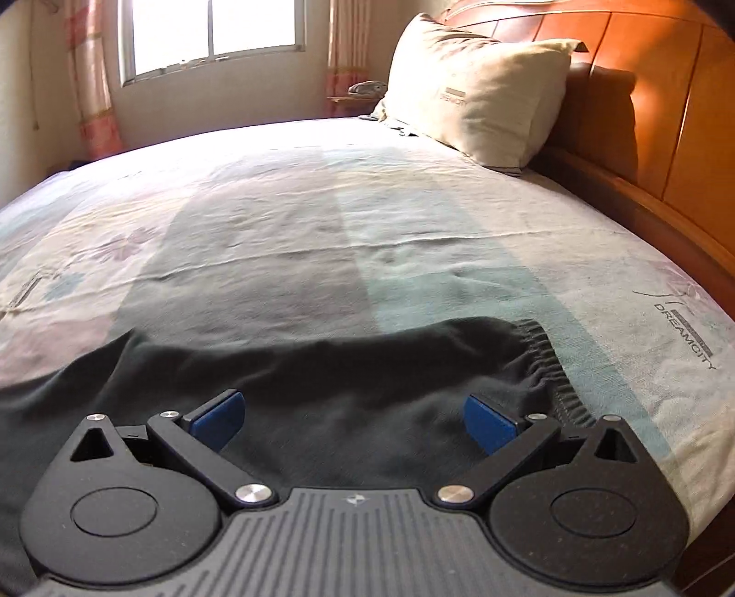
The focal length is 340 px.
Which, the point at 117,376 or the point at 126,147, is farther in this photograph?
the point at 126,147

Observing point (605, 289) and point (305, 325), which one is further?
point (605, 289)

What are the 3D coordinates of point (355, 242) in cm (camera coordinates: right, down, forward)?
(-0.1, -7.9, 36.5)

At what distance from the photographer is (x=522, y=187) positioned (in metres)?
0.556

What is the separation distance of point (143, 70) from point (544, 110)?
2745 mm

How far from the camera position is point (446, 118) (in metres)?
0.702

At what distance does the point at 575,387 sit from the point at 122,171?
3.732 feet

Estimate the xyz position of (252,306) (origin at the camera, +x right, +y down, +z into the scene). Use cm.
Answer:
(-8.7, -0.8, 28.0)

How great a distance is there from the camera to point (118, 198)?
0.564 meters

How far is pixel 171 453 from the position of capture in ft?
0.216

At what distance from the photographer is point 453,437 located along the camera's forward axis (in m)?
0.174

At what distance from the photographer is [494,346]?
212mm

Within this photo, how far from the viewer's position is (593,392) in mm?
196

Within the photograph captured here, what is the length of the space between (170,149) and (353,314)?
113.5cm

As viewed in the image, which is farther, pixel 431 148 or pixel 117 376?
pixel 431 148

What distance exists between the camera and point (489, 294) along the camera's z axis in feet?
0.952

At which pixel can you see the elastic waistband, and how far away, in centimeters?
(549, 363), 19.1 centimeters

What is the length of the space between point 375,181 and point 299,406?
0.444 meters
